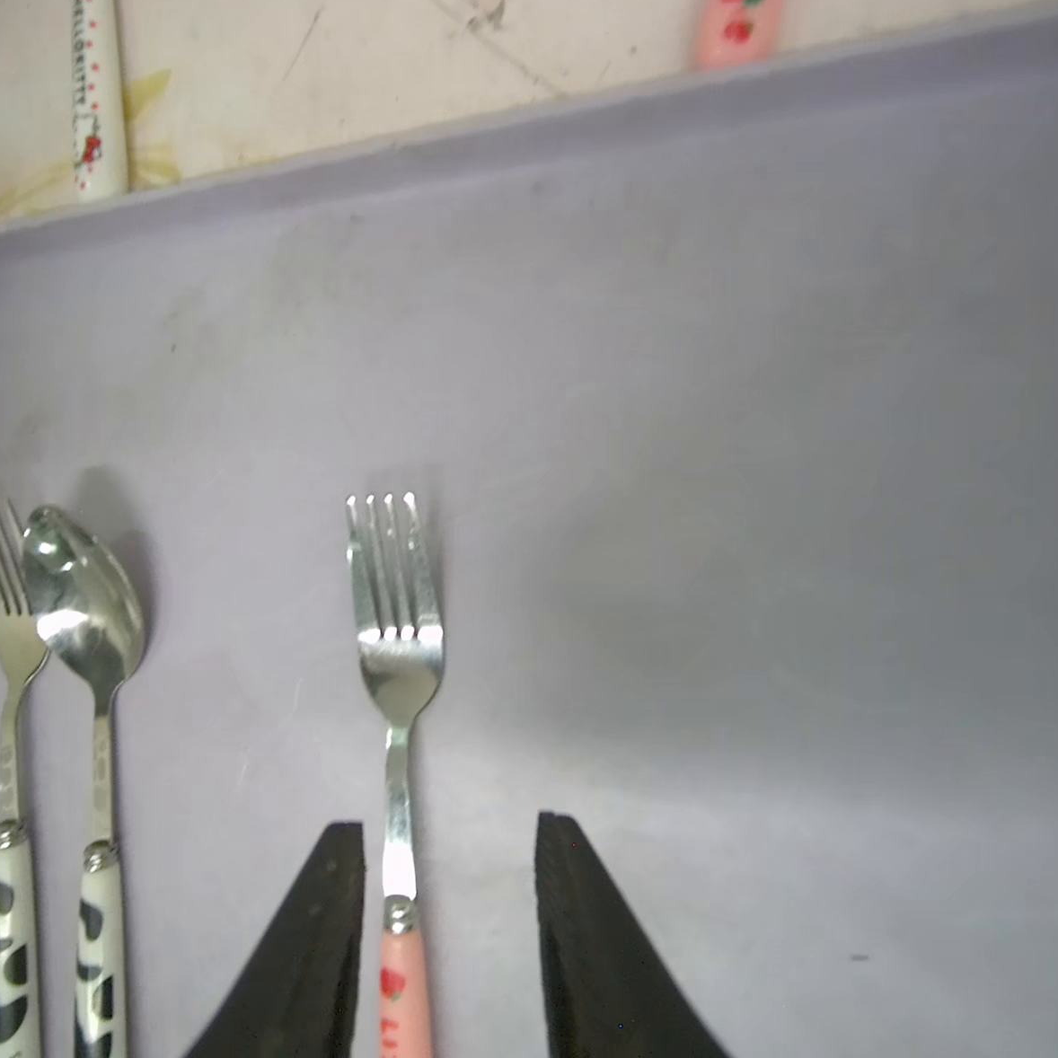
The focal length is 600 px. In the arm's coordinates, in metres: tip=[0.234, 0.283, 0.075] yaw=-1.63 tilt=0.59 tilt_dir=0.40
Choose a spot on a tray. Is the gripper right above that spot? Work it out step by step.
Tray: at (824, 364)
Where the gripper would land: (513, 739)
Gap right in the image ≈ 0.070 m
Gap up in the image ≈ 0.082 m
Image right, in the arm's axes = (cos(yaw), sin(yaw)) = (cos(-1.63), sin(-1.63)) = (-0.059, -0.998)
Image up, in the arm's axes = (-sin(yaw), cos(yaw)) = (0.998, -0.059)
Move = gap right × image right + gap up × image up = 0.070 × (-0.059, -0.998) + 0.082 × (0.998, -0.059) = (0.078, -0.075) m
Target = tip + move = (0.234, 0.283) + (0.078, -0.075) = (0.312, 0.208) m
Distance to move = √(0.078² + (-0.075)²) = 0.108 m
Lined up (within 0.02 m)? 0.108 ≥ 0.02, so no
